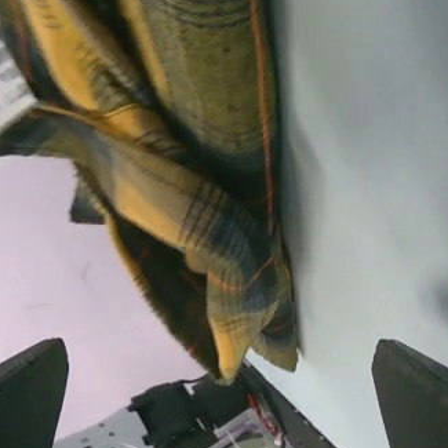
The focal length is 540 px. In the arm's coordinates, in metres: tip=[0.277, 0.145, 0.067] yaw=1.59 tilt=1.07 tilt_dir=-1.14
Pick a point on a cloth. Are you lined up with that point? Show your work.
Cloth: pixel (141, 48)
Where the gripper would land if lowered vertically: (379, 249)
Offset right in the image ≈ -0.087 m
Offset up in the image ≈ 0.018 m
Image right, in the arm's axes = (cos(yaw), sin(yaw)) = (cos(1.59), sin(1.59)) = (-0.019, 1.000)
Image up, in the arm's axes = (-sin(yaw), cos(yaw)) = (-1.000, -0.019)
Move = offset right · image right + offset up · image up = -0.087 · (-0.019, 1.000) + 0.018 · (-1.000, -0.019) = (-0.016, -0.087) m
Target = tip + move = (0.277, 0.145) + (-0.016, -0.087) = (0.261, 0.058) m
Length of the move = √((-0.016)² + (-0.087)²) = 0.088 m
Lined up (within 0.02 m)? 0.088 ≥ 0.02, so no
